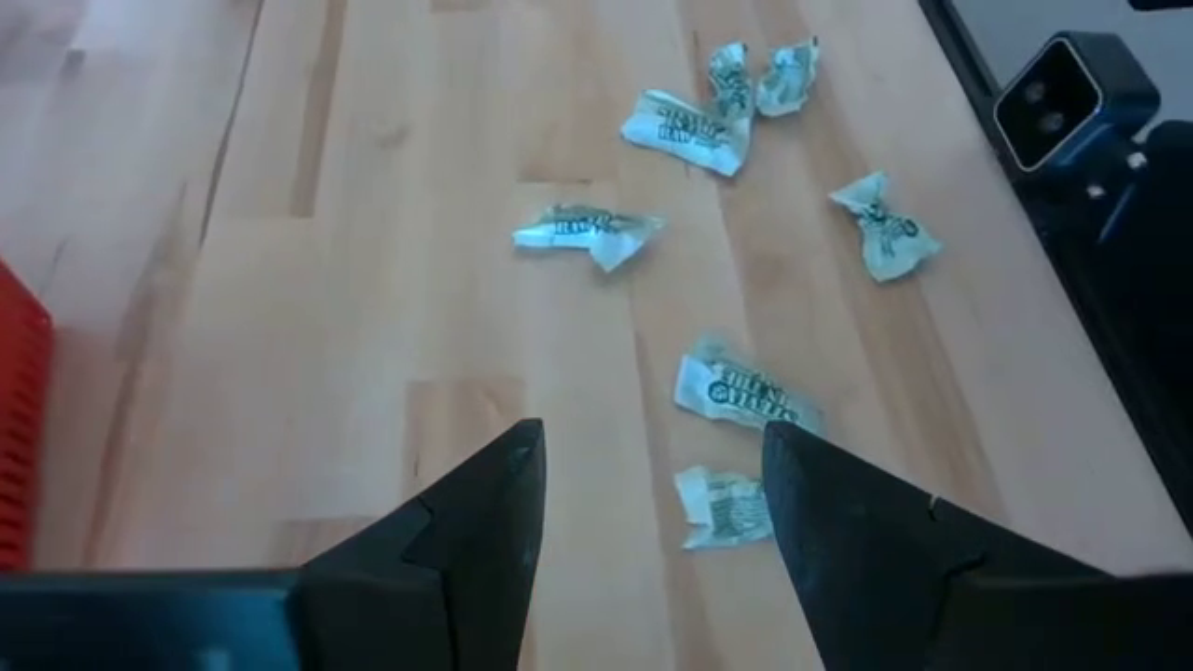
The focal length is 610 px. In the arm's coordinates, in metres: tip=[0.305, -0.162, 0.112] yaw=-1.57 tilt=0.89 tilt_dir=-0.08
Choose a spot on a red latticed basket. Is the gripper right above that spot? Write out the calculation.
Red latticed basket: at (27, 327)
Where the gripper would land: (601, 560)
Offset right in the picture ≈ -0.205 m
Offset up in the picture ≈ 0.073 m
Picture right, in the arm's axes = (cos(yaw), sin(yaw)) = (cos(-1.57), sin(-1.57)) = (0.001, -1.000)
Picture up, in the arm's axes = (-sin(yaw), cos(yaw)) = (1.000, 0.001)
Move = offset right · picture right + offset up · picture up = -0.205 · (0.001, -1.000) + 0.073 · (1.000, 0.001) = (0.073, 0.205) m
Goal = tip + move = (0.305, -0.162) + (0.073, 0.205) = (0.378, 0.043) m
Length of the move = √(0.073² + 0.205²) = 0.218 m
Lined up (within 0.02 m)? 0.218 ≥ 0.02, so no
